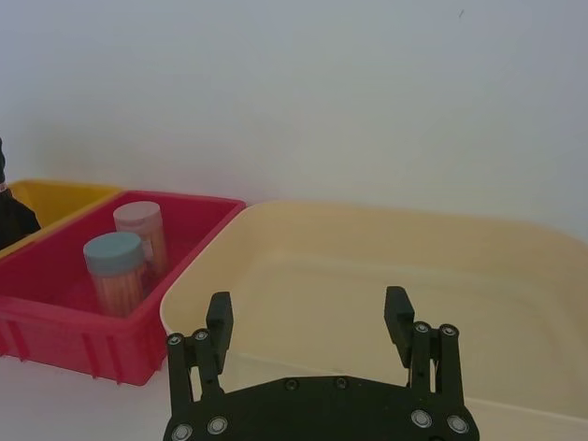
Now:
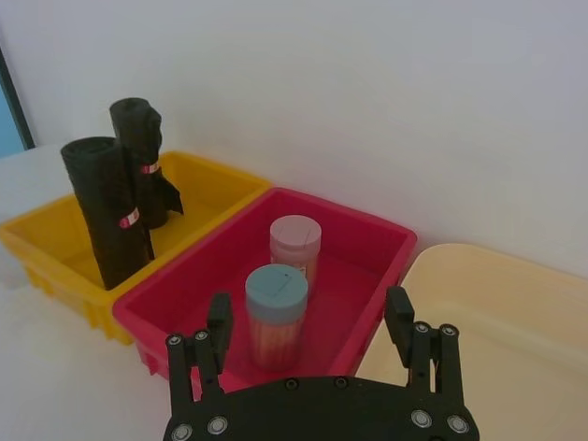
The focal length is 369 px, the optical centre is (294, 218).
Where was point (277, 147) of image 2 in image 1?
[121, 155]
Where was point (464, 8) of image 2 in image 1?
[228, 24]
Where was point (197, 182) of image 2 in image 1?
[53, 203]
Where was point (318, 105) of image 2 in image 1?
[146, 112]
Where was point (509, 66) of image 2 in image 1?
[267, 61]
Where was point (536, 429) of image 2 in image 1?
[340, 317]
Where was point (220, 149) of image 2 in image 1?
[71, 169]
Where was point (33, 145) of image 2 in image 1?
out of view
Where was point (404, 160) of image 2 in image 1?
[221, 144]
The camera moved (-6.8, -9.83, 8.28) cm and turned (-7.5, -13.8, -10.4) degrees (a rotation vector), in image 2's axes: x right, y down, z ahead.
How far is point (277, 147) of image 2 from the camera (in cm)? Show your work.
Same point in image 1: (121, 155)
Lens distortion: small
Corrected for the turn = (121, 155) rotated by (7.5, 13.8, 10.4) degrees = (233, 89)
Parallax in y = 89 − 147 = -58 px
Pixels from centre = 89 − 218 = -129 px
Depth = (focal length × move down − pixels from centre × move ahead) ÷ parallax = (369 × (-9.83) − (-129) × 8.28) ÷ (-58) = (-3627.27 − (-1068.12)) ÷ (-58) = -2559.15 ÷ (-58) = 44.1 cm
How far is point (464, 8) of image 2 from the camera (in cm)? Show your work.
Same point in image 1: (228, 24)
Lens distortion: small
Corrected for the turn = (228, 24) rotated by (7.5, 13.8, 10.4) degrees = (359, -43)
Parallax in x = 359 − 464 = -105 px
Pixels from centre = 359 − 294 = 65 px
Depth = (focal length × move right − pixels from centre × move ahead) ÷ parallax = (369 × (-6.8) − 65 × 8.28) ÷ (-105) = (-2509.2 − 538.2) ÷ (-105) = -3047.4 ÷ (-105) = 29.0 cm
